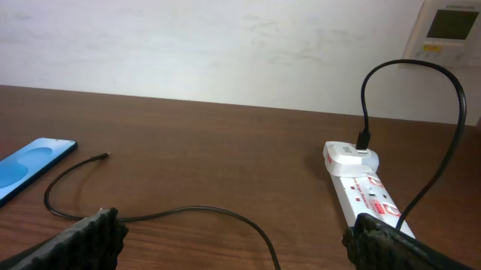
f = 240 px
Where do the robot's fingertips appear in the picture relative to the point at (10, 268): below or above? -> Above.
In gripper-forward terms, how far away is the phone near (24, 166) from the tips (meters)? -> 0.232 m.
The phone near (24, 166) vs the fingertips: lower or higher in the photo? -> Higher.
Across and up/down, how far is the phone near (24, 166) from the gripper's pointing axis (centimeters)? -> Left: 31.9 cm, down: 12.1 cm.
